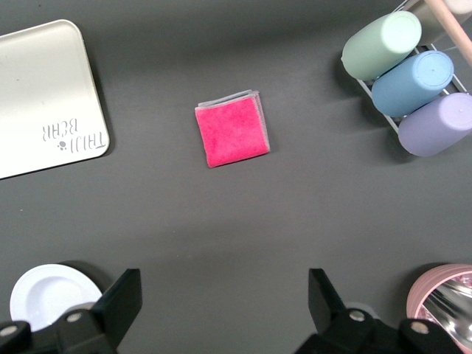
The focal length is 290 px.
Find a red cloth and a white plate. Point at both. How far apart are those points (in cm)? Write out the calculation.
Red cloth: at (231, 125), depth ≈ 53.0 cm
White plate: at (53, 125), depth ≈ 58.0 cm
Gap across the image ≈ 36.7 cm
Depth gap = 58.0 − 53.0 = 5.0 cm
Straight-line distance = √(gap across the image² + depth gap²) = √(36.7² + 5.0²) = 37.0 cm
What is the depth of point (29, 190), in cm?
60.7
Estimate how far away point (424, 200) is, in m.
0.535
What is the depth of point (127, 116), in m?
0.565
